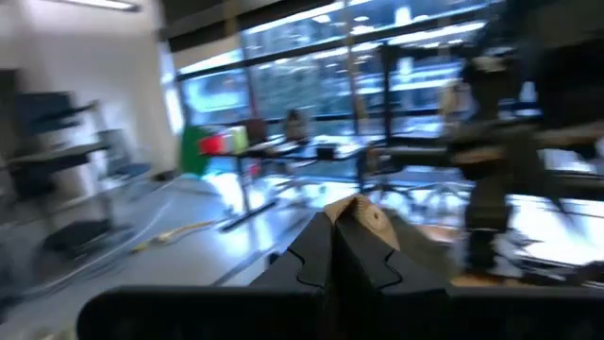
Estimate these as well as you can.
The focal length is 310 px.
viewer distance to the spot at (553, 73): 0.22 meters
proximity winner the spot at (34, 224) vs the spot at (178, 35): the spot at (34, 224)
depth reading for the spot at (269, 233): 2.96 meters
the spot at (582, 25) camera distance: 0.19 meters
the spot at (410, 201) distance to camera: 3.18 meters
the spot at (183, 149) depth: 4.64 meters
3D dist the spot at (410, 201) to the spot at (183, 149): 3.35 meters
